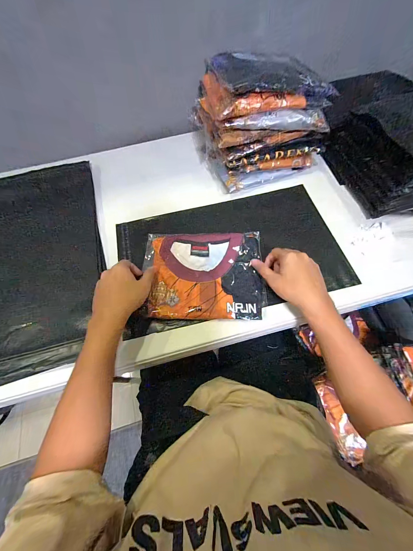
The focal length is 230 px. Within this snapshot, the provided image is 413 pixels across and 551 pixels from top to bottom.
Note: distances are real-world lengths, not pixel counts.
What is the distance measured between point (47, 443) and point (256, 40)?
86.1cm

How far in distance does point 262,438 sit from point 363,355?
0.209 m

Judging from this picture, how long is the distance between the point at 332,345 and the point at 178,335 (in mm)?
267

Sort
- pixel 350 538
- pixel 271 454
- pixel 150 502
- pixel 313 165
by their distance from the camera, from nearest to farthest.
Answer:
pixel 350 538 → pixel 150 502 → pixel 271 454 → pixel 313 165

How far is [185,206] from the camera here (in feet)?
1.850

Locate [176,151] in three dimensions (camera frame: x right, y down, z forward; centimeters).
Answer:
(-8.2, -33.6, 62.2)

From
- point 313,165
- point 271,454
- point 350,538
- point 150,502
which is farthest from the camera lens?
point 313,165

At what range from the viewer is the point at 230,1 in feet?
1.590

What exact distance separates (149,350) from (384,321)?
86.6 centimetres

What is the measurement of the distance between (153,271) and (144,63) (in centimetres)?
49.6

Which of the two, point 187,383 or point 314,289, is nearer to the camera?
point 314,289

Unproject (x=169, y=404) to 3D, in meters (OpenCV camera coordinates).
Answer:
(-0.078, 0.272, 0.487)

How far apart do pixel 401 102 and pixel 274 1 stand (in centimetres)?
35.0

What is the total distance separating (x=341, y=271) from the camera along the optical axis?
1.492ft

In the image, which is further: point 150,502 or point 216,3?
point 216,3

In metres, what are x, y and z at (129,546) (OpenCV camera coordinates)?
(-0.071, 0.250, 0.213)

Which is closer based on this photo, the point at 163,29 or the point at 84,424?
the point at 84,424

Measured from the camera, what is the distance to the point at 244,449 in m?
0.346

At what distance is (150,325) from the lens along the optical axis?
1.421 feet

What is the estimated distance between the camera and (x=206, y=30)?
0.515 meters

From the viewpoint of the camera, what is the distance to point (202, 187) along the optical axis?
581mm

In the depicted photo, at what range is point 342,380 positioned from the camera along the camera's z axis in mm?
367

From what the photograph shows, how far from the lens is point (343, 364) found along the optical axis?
14.23 inches
